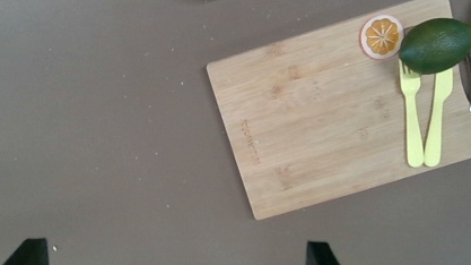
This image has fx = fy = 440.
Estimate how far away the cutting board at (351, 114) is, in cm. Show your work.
True span ≈ 23.8 cm
Opposite edges: (325, 27), (373, 186)
Apparent span = √((373 - 325)² + (186 - 27)²) = 166 px
Distance from the camera = focal length × true span / apparent span = 440 × 23.8 / 166 = 63.1 cm
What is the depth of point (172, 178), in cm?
63.7
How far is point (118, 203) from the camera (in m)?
0.646
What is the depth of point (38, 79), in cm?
60.9
